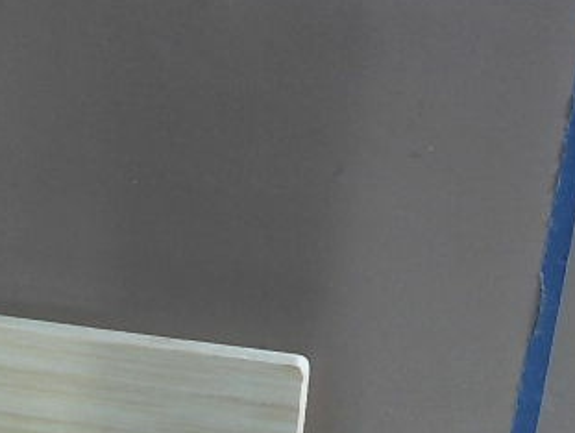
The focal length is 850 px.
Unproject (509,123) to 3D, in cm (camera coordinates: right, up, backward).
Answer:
(8.8, 3.7, -33.4)

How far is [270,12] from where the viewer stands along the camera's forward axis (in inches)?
13.59

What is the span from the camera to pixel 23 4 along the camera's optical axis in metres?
0.36

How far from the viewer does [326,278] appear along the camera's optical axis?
0.35 m

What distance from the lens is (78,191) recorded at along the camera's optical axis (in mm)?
365

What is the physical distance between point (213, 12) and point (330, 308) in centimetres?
12.9

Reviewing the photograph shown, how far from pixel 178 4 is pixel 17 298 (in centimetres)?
13.9

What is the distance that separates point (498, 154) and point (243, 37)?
11.3 centimetres

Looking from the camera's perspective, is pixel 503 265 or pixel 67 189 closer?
pixel 503 265

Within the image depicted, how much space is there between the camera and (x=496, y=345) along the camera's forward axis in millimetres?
343

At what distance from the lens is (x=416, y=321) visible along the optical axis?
348mm

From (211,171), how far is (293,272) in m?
0.05

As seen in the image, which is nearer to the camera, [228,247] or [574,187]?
[574,187]

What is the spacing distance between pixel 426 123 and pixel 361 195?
0.04 metres

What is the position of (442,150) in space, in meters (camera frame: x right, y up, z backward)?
(0.062, 0.026, -0.339)

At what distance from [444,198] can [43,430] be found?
0.19 metres

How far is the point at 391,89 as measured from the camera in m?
0.34

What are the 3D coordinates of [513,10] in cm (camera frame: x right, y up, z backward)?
(8.9, 8.2, -32.9)

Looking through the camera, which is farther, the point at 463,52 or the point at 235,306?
the point at 235,306

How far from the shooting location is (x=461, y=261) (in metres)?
0.34

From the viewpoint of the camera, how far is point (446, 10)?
33.3 centimetres
